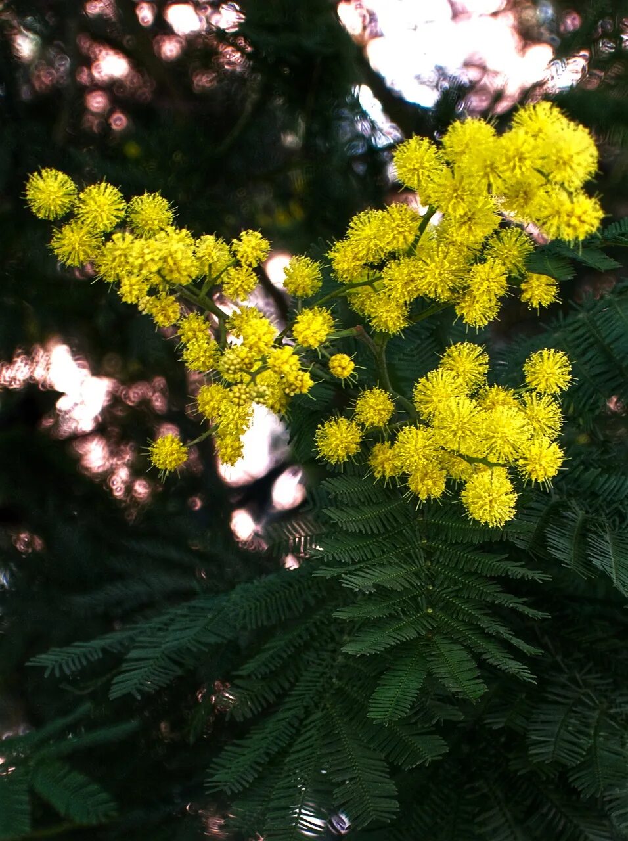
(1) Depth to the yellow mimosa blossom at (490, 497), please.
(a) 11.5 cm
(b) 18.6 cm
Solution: b
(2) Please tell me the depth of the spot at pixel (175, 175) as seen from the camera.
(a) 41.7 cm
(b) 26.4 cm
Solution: b
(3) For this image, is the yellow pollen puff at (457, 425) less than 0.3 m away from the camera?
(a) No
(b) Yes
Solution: b
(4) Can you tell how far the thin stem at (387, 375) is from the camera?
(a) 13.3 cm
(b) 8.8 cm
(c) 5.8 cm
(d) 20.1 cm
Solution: d
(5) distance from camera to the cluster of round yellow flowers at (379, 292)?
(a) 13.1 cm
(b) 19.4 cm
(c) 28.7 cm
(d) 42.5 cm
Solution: b
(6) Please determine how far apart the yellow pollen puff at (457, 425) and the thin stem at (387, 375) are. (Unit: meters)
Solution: 0.019 m.
